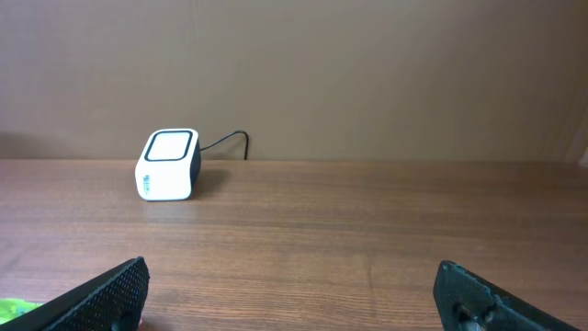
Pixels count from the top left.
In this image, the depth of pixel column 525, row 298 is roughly 308 mm.
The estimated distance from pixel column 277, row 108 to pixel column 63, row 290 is 434 mm.
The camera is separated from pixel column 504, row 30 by 514 mm.
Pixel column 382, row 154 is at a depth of 629 mm.
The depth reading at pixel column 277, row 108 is 599 mm.
